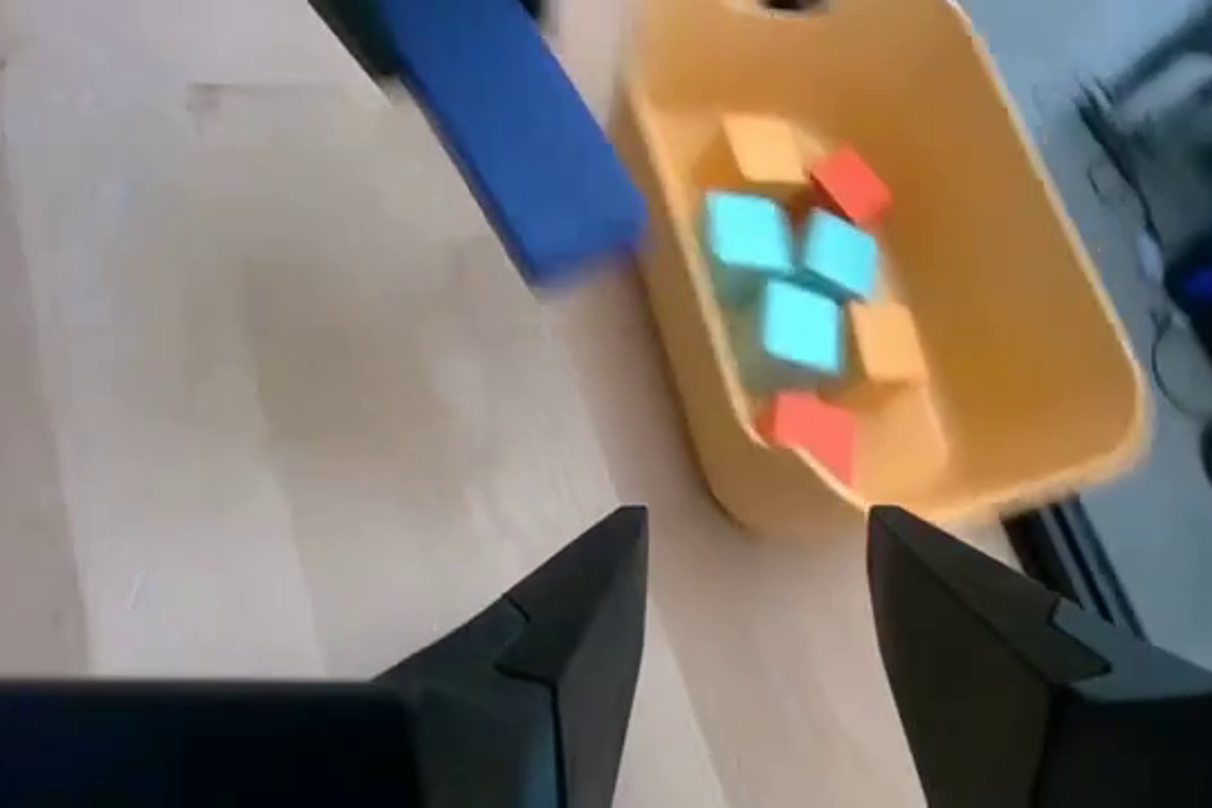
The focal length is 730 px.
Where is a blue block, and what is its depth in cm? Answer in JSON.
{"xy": [842, 248], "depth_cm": 27.7}
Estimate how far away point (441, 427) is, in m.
0.23
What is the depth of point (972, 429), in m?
0.29
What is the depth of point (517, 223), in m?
0.12
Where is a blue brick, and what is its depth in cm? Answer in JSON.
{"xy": [746, 225], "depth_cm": 26.2}
